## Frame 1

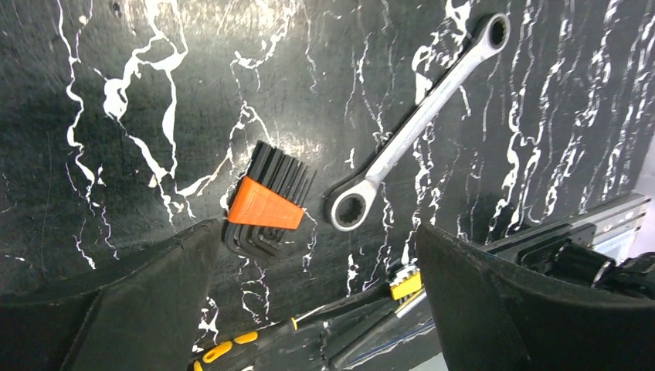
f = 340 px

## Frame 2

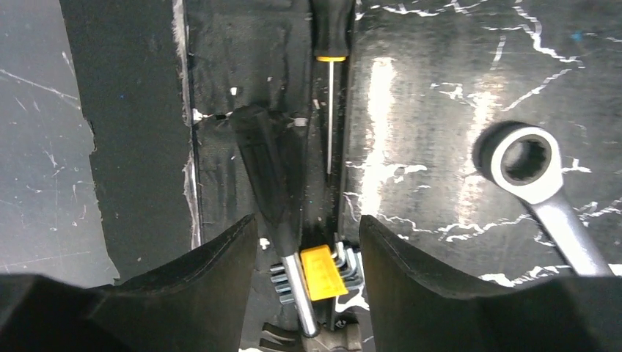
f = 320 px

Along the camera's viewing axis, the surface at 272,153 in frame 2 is 148 mm out.
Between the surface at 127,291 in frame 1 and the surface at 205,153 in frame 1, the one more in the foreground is the surface at 127,291 in frame 1.
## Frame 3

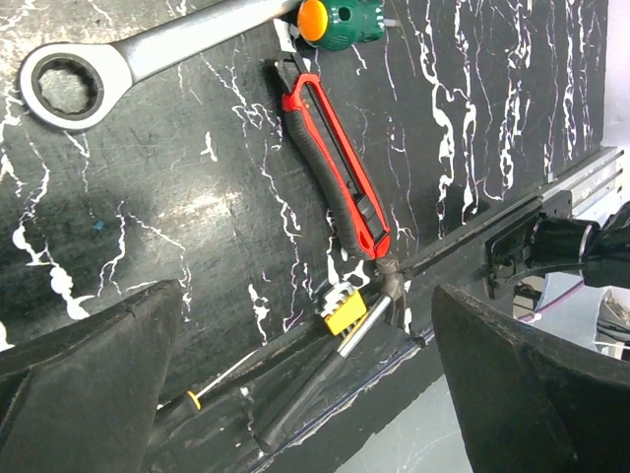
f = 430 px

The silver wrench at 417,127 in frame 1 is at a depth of 276 mm.
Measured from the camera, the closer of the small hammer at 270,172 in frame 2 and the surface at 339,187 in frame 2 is the small hammer at 270,172 in frame 2.
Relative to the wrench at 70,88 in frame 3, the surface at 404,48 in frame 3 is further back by 134 mm.
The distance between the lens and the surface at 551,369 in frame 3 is 77 mm.
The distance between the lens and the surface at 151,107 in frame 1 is 185 mm.
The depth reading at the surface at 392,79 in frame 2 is 162 mm.
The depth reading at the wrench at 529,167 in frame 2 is 174 mm.
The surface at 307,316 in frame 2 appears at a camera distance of 195 mm.
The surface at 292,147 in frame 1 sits 235 mm from the camera.
